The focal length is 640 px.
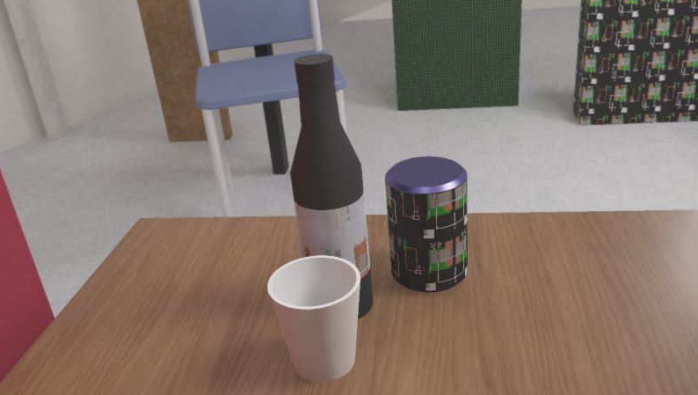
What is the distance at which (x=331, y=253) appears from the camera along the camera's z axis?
53.7 centimetres

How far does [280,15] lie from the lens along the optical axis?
2.12 m

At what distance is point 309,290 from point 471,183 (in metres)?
1.75

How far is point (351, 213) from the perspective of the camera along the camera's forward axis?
1.730 feet

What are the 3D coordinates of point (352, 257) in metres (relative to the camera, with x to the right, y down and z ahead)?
(0.003, 0.051, 0.545)

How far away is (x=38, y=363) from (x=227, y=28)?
1.70 m

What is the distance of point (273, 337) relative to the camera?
0.56 meters

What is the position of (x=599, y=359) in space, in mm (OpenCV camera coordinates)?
(196, 127, 503)

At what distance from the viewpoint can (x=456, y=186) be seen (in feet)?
1.83

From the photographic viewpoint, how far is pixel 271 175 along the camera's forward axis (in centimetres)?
241.9

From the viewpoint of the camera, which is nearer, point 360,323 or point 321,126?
point 321,126

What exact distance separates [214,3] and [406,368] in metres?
1.79

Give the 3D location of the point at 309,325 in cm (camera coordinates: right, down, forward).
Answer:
(-2.9, 9.4, 47.1)

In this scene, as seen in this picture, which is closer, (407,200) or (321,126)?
(321,126)

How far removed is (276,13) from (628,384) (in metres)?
1.85

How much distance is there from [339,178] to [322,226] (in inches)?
1.77

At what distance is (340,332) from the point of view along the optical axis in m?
0.48

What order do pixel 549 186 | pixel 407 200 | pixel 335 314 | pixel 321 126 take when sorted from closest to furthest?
pixel 335 314, pixel 321 126, pixel 407 200, pixel 549 186

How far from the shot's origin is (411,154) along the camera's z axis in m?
2.48

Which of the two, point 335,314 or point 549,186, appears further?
point 549,186

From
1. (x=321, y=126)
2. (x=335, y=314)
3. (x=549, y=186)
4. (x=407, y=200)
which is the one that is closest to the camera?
(x=335, y=314)

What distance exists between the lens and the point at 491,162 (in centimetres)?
235.3

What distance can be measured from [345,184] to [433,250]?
116 millimetres
